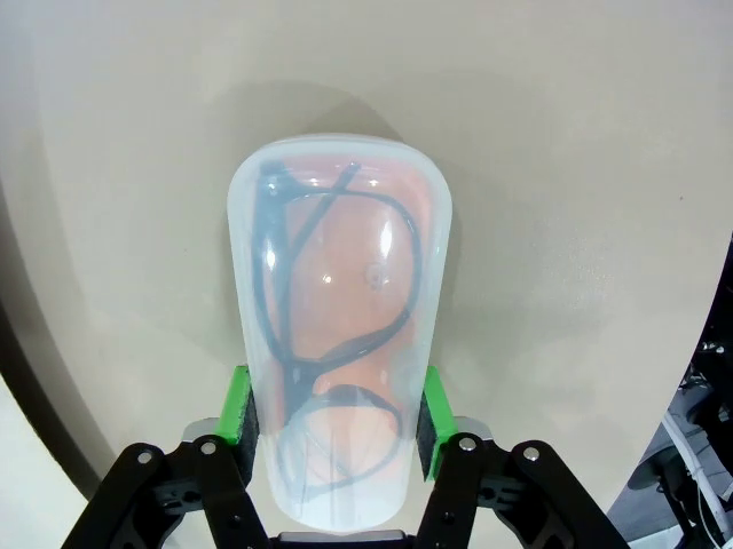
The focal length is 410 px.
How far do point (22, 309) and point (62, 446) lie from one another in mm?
108

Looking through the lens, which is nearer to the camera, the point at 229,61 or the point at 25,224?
the point at 229,61

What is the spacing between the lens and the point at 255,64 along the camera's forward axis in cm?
11.1

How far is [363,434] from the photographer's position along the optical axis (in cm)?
13.4

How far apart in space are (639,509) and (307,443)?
8.690 ft

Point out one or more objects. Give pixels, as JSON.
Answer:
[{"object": "clear-white case", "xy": [338, 310]}]

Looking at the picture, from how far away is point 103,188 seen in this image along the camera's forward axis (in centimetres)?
12.7

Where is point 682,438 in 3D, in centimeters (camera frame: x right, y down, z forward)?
(118.0, 58.5, 115.2)

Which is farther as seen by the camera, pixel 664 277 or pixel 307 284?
pixel 664 277

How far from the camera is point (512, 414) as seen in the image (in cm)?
18.1

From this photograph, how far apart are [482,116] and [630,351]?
0.427ft

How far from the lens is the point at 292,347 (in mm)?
122

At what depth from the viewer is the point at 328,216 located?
0.361 ft

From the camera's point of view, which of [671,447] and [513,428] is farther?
[671,447]

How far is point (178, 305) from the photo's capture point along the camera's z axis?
151mm

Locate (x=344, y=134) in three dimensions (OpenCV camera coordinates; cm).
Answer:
(-0.7, -4.5, 12.0)

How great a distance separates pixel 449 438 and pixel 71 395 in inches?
7.67

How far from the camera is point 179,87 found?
113mm
